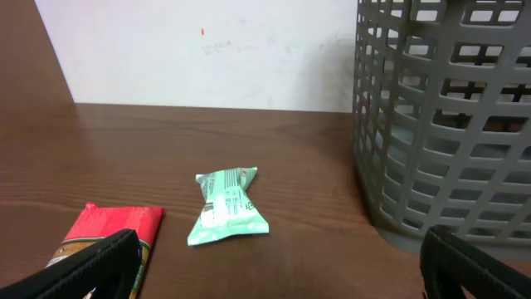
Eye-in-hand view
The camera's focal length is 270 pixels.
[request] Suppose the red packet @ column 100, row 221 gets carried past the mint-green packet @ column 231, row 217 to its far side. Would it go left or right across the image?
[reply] right
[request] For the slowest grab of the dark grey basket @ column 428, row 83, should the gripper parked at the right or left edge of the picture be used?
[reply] left
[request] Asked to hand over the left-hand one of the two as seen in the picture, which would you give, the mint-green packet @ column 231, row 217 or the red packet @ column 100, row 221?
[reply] the red packet
